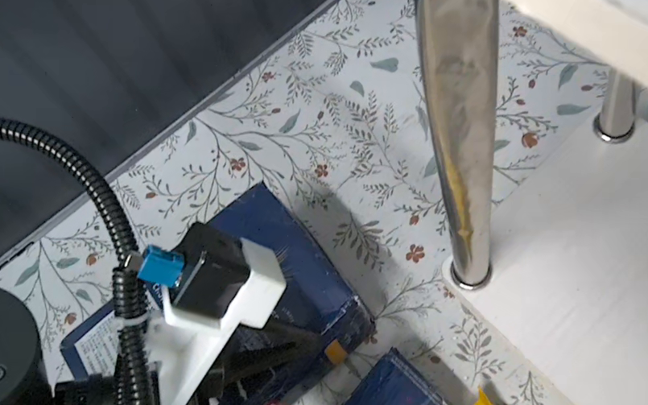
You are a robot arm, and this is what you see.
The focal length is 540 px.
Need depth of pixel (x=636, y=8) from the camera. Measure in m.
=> It's roughly 0.109 m from the lens.
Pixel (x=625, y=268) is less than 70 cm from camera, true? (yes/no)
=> yes
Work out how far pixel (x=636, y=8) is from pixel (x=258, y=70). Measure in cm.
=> About 54.3 cm, straight-line.
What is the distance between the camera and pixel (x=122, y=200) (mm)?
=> Somewhere near 589 mm.
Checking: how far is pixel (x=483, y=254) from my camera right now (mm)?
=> Close to 347 mm.
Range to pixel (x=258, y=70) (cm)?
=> Roughly 62.6 cm.
